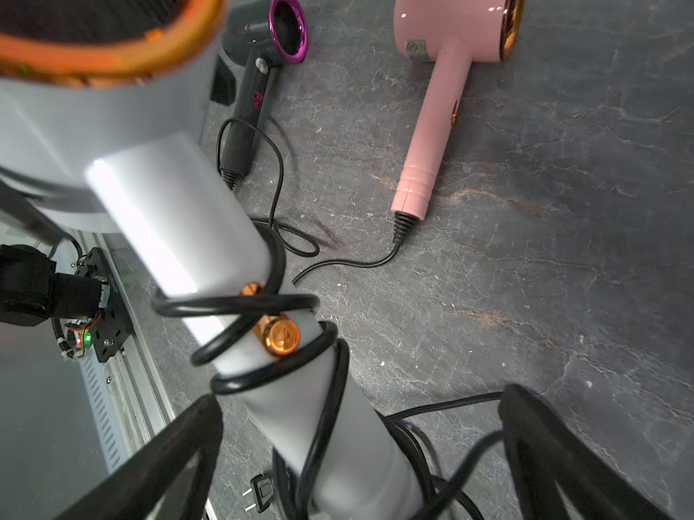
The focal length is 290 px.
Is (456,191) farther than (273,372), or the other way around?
(456,191)

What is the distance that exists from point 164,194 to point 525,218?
0.890 feet

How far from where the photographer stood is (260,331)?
0.087m

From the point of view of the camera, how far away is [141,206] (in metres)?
0.082

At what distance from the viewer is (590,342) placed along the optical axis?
21.7 centimetres

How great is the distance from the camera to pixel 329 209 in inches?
13.59

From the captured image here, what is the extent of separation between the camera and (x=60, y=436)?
460mm

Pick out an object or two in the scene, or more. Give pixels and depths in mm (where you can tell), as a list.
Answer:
- white handle [198,234]: 86 mm
- magenta ring [302,51]
- pink hair dryer [437,99]: 273 mm

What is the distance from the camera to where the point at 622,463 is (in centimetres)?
19.7

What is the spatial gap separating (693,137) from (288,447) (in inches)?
13.49

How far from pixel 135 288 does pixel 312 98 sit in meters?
0.384

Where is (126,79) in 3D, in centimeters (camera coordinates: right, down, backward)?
(-4.9, -3.7, -6.5)

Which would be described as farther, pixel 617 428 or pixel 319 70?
pixel 319 70

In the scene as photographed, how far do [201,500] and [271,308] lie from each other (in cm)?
5.7

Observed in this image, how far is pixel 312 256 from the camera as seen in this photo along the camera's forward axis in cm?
33.8

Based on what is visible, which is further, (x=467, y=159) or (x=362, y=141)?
(x=362, y=141)

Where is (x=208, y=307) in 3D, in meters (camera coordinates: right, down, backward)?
(-0.038, 0.012, -0.082)

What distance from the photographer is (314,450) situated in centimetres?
8.8
